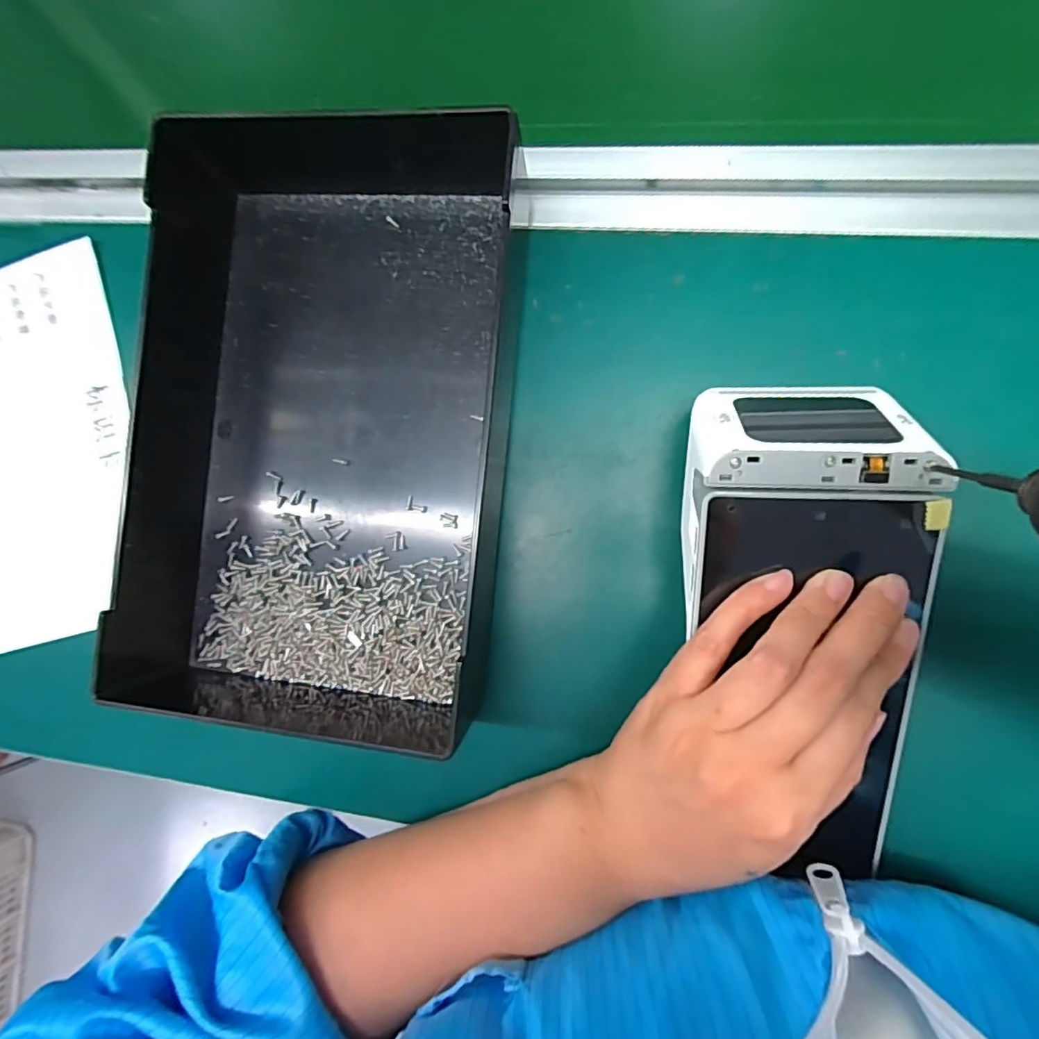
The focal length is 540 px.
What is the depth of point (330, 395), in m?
0.224
